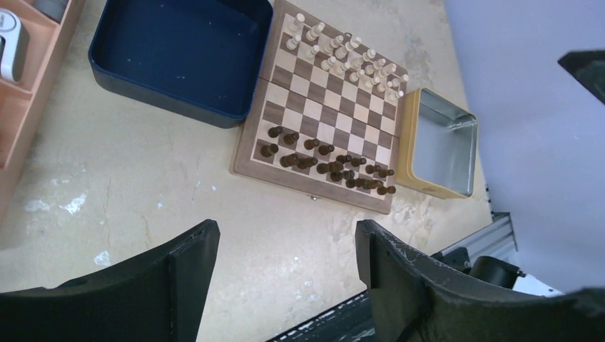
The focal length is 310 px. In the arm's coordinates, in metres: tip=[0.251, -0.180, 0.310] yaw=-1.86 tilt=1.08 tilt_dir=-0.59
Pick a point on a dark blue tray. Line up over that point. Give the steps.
Dark blue tray: at (177, 50)
Going straight down, the gripper lands at: (190, 225)
Offset right in the image ≈ -0.034 m
Offset up in the image ≈ 0.234 m
Image right, in the arm's axes = (cos(yaw), sin(yaw)) = (cos(-1.86), sin(-1.86)) = (-0.285, -0.958)
Image up, in the arm's axes = (-sin(yaw), cos(yaw)) = (0.958, -0.285)
Move = offset right × image right + offset up × image up = -0.034 × (-0.285, -0.958) + 0.234 × (0.958, -0.285) = (0.234, -0.034) m
Target = tip + move = (0.251, -0.180) + (0.234, -0.034) = (0.485, -0.214) m
Length of the move = √(0.234² + (-0.034)²) = 0.236 m
Already lined up (within 0.02 m)? 0.236 ≥ 0.02, so no
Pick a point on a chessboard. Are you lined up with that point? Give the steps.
Chessboard: at (322, 106)
Going straight down, the gripper lands at: (190, 225)
Offset right in the image ≈ 0.183 m
Offset up in the image ≈ 0.188 m
Image right, in the arm's axes = (cos(yaw), sin(yaw)) = (cos(-1.86), sin(-1.86)) = (-0.285, -0.958)
Image up, in the arm's axes = (-sin(yaw), cos(yaw)) = (0.958, -0.285)
Move = offset right × image right + offset up × image up = 0.183 × (-0.285, -0.958) + 0.188 × (0.958, -0.285) = (0.128, -0.229) m
Target = tip + move = (0.251, -0.180) + (0.128, -0.229) = (0.379, -0.409) m
Length of the move = √(0.128² + (-0.229)²) = 0.262 m
Lined up (within 0.02 m)? 0.262 ≥ 0.02, so no
